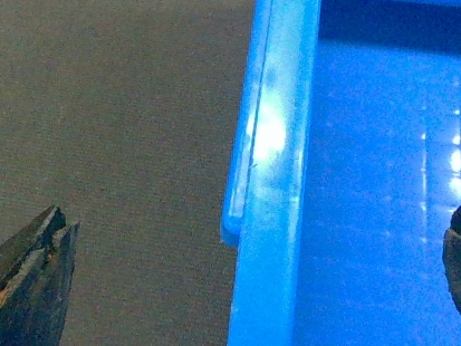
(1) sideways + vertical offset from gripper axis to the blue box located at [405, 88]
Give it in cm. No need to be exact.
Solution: The sideways and vertical offset from the gripper's axis to the blue box located at [405, 88] is 12 centimetres right and 7 centimetres down.
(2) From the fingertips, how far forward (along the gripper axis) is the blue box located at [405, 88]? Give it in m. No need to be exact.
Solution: The blue box located at [405, 88] is 0.20 metres ahead.
